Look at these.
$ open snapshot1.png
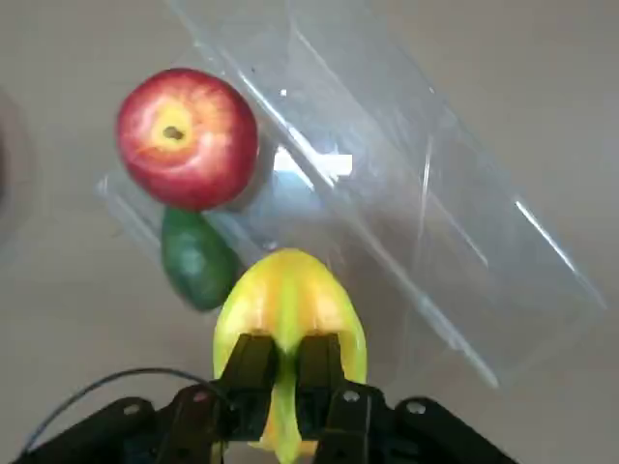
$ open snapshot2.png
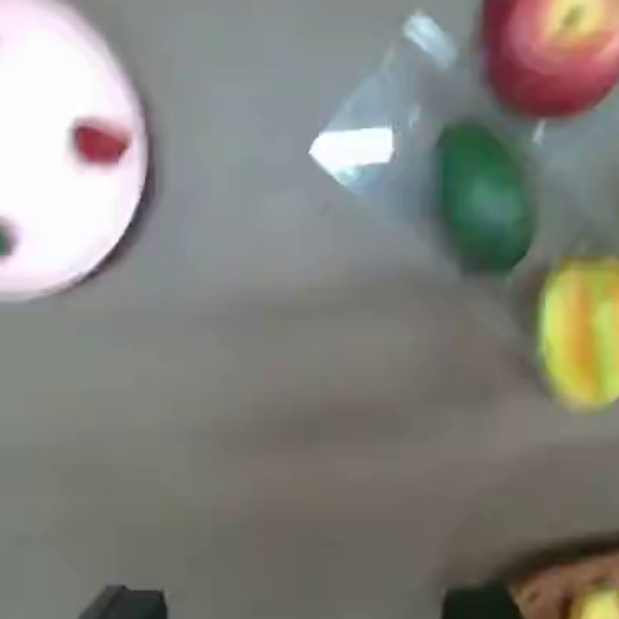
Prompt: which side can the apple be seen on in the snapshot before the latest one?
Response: Left.

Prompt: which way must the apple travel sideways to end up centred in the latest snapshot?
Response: Left.

